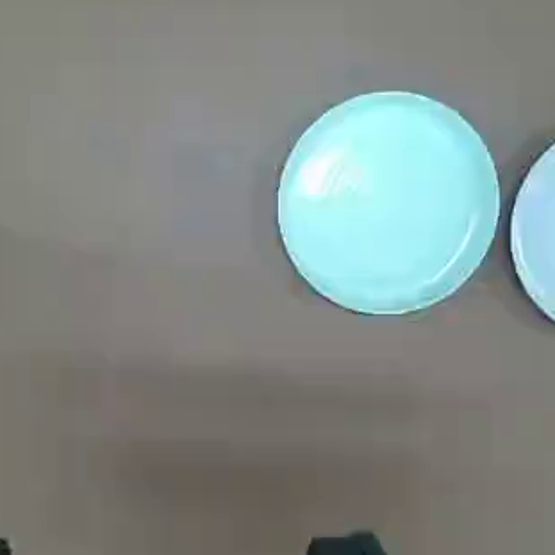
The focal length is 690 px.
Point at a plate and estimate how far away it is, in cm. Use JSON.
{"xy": [389, 184], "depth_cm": 58.9}
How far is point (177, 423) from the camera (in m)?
0.625
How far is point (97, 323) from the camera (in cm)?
61.6
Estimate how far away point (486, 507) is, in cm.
62.5
